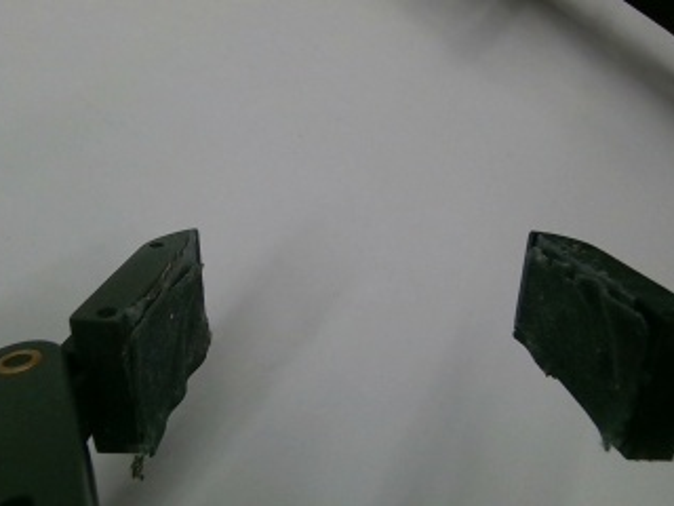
The spot at (430, 367) has a depth from the camera of 16.1 centimetres.
The distance between the lens and the spot at (331, 416) is 14.0 centimetres.
The spot at (426, 24) appears at a camera distance of 27.3 centimetres.
Straight-line distance, the spot at (426, 24) to the spot at (319, 382): 22.7 centimetres.
The range from the camera to the spot at (567, 53) is 32.3 centimetres.
